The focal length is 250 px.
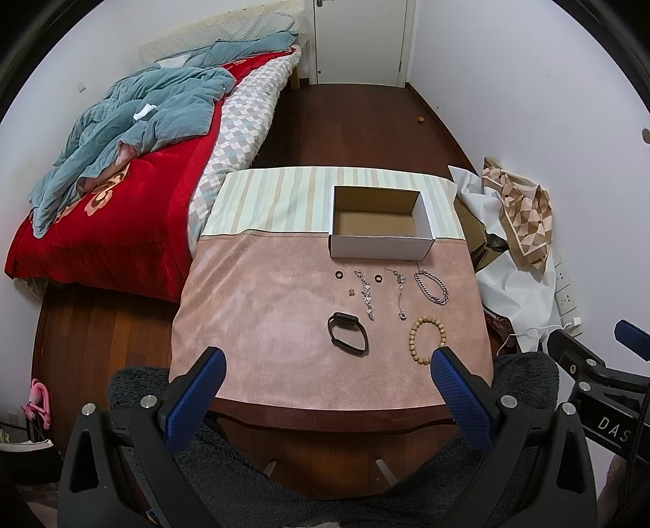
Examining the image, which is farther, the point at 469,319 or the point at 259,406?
the point at 469,319

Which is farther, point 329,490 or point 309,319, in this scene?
point 329,490

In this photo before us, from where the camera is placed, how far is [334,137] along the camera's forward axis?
4.610 feet

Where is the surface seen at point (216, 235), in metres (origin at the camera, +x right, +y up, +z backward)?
(-0.235, 0.086, -0.493)

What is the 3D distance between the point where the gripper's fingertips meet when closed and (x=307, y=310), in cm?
29.0

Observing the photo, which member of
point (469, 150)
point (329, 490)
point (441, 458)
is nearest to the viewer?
point (441, 458)

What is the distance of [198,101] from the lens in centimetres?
61.2

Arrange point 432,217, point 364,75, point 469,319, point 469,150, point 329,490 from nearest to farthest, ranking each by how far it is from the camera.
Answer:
point 469,319 < point 432,217 < point 329,490 < point 469,150 < point 364,75

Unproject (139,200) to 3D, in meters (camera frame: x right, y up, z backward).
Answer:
(-0.471, 0.190, -0.478)

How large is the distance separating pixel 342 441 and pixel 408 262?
2.011ft

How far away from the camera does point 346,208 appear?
1.665 feet

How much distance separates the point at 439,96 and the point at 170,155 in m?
1.803

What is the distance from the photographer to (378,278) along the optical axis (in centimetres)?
44.5

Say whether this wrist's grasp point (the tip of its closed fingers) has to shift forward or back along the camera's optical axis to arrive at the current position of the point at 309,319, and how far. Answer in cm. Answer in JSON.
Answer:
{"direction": "forward", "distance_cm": 27.9}

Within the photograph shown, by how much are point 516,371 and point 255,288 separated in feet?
1.591

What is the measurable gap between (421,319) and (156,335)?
970 millimetres

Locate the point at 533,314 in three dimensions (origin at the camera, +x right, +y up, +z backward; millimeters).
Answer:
(715, -136, -633)

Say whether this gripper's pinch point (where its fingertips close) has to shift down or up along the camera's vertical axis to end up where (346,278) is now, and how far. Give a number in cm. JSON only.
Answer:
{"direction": "up", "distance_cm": 2.9}

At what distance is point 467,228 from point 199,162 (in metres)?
0.960

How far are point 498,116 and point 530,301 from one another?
0.890 metres

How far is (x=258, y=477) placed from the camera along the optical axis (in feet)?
0.844

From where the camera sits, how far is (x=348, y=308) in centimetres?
41.9

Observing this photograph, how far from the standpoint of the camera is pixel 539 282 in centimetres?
67.3

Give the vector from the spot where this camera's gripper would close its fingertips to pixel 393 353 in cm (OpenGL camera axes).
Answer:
(10.8, -9.2, -25.0)

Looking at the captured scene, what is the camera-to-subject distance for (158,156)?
1.890ft

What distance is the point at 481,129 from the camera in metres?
0.996

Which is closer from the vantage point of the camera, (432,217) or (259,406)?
(259,406)
